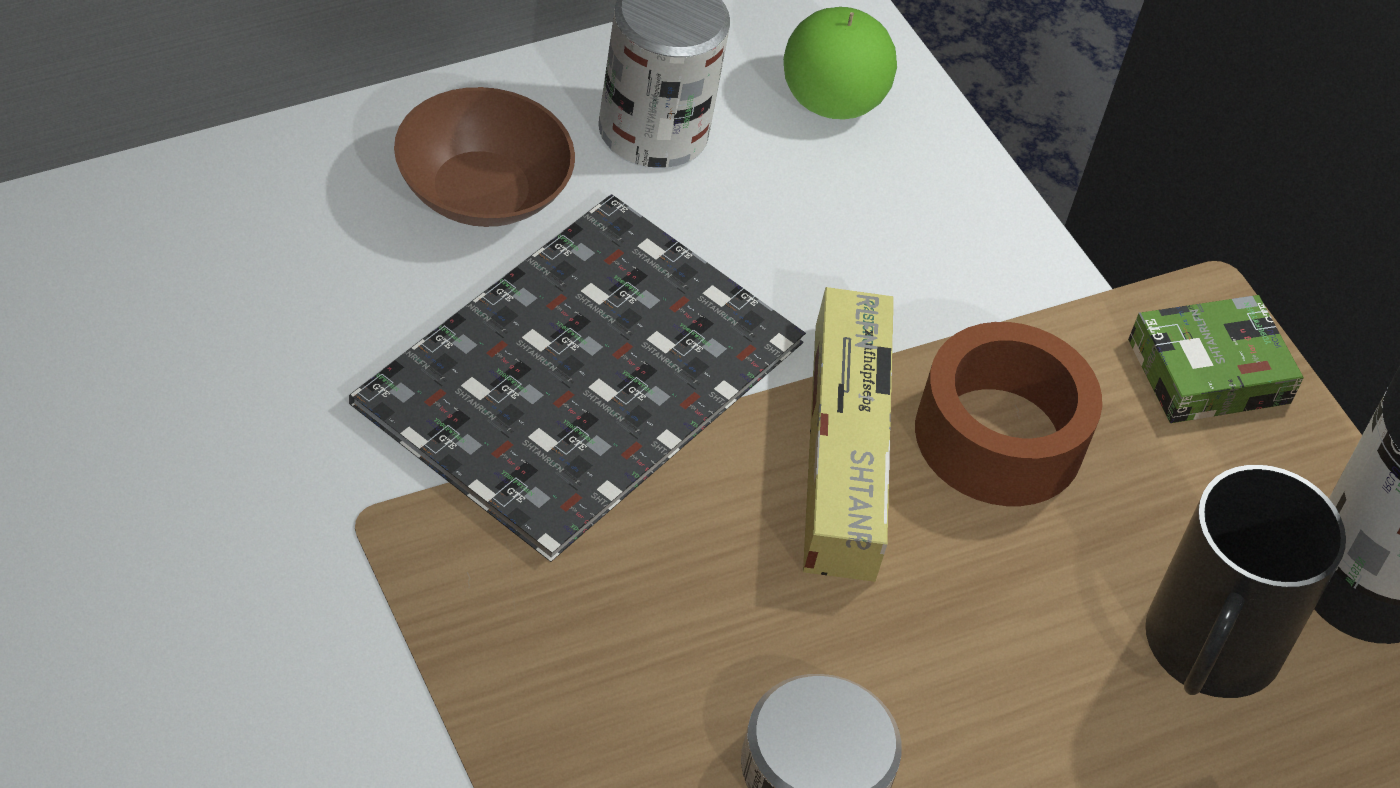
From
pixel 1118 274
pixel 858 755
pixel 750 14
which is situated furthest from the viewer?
pixel 1118 274

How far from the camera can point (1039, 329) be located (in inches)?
63.53

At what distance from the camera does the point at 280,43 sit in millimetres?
1669

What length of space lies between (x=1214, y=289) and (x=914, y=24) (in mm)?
1441

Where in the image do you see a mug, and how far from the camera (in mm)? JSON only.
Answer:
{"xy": [1234, 608], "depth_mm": 1434}

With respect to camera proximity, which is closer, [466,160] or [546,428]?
[546,428]

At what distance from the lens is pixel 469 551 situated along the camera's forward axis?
4.961 ft

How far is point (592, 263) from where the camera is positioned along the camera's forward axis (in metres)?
1.651

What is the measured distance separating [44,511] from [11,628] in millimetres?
81

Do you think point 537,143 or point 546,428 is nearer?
point 546,428

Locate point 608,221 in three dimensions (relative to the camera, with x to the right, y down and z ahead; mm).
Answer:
(-59, -110, 1675)

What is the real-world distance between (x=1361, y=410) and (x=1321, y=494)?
59.1 cm

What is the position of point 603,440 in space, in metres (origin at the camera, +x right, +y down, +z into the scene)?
(-0.058, 0.028, 1.563)

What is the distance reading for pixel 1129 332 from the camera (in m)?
1.687

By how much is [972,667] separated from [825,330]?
23.2 centimetres

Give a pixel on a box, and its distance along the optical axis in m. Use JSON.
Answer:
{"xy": [849, 436], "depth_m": 1.552}

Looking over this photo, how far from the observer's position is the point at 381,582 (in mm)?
1491

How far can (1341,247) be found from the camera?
200.2 cm

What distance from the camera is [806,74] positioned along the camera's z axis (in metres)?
1.733
